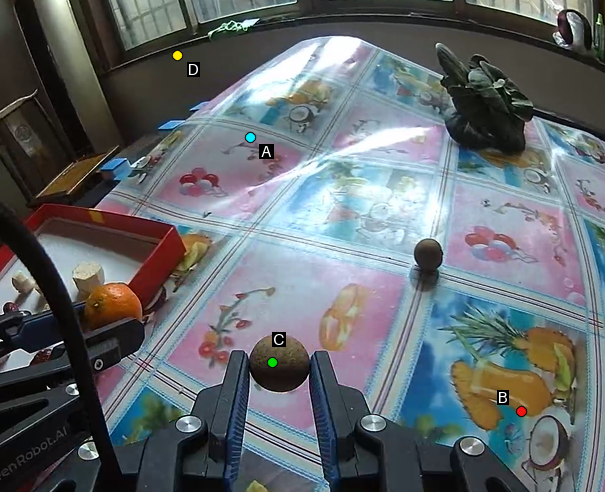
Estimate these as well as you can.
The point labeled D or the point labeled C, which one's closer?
The point labeled C.
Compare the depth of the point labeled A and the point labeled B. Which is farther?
The point labeled A.
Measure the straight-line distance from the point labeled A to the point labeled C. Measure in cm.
32.0 centimeters.
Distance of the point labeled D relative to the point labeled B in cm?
177.6 centimeters.
